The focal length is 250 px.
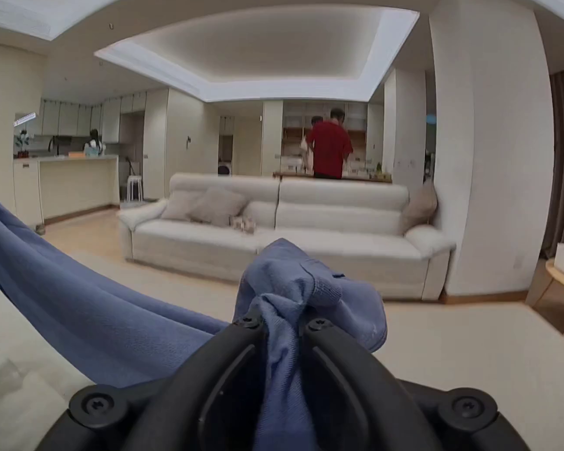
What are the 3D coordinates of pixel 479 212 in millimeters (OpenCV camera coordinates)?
(1227, -50, 1221)

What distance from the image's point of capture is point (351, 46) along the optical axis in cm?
279.6

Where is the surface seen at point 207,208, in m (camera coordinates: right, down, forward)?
(-0.629, -0.136, 2.029)

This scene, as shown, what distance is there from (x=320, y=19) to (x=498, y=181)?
2517 mm

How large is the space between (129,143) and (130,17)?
386.8cm

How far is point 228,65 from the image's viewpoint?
3.685 metres

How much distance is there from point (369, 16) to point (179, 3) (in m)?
2.022

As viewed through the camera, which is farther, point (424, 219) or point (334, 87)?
point (334, 87)

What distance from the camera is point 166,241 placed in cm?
179.6

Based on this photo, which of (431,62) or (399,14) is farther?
(431,62)

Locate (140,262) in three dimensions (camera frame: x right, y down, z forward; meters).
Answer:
(-1.232, 0.351, 1.935)

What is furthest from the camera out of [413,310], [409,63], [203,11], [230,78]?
[230,78]

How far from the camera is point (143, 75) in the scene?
315.5 cm

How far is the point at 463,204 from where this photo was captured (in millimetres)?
1278

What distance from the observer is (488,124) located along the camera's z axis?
3.524 ft

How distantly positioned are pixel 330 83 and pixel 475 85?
4.075m

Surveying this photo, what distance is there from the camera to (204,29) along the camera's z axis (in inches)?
93.34

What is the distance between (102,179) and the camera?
11.308ft

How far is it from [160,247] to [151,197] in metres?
3.285

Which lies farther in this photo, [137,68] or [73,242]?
[137,68]

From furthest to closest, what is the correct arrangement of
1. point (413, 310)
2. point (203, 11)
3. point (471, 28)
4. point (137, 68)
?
point (137, 68)
point (203, 11)
point (471, 28)
point (413, 310)

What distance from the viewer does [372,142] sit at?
5.022m

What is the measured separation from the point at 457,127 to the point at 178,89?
4778mm
